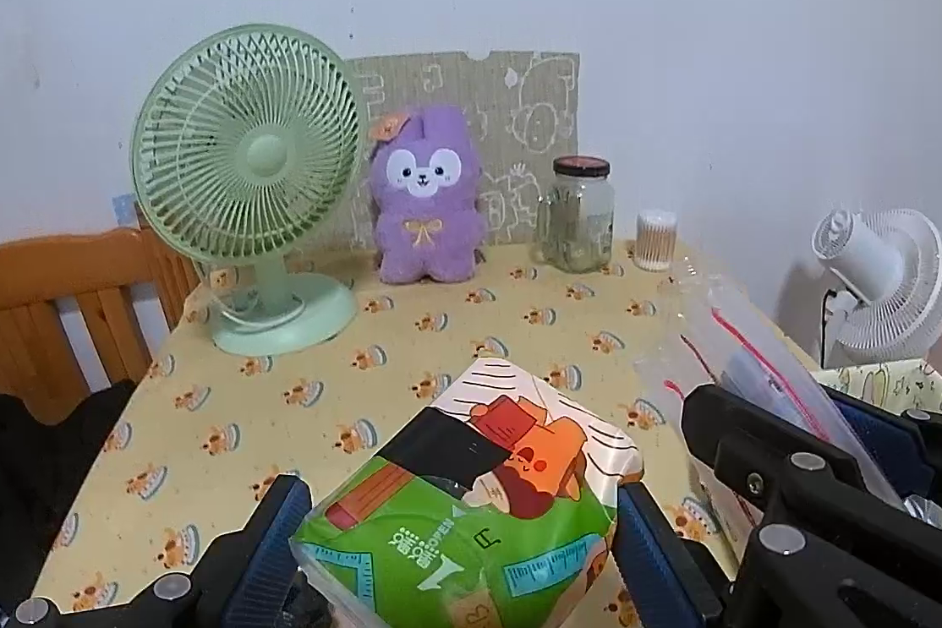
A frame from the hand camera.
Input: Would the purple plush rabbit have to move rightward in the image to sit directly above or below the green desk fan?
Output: no
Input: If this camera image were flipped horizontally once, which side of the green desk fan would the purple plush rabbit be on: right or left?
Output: left
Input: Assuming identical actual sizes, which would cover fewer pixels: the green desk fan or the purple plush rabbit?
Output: the purple plush rabbit
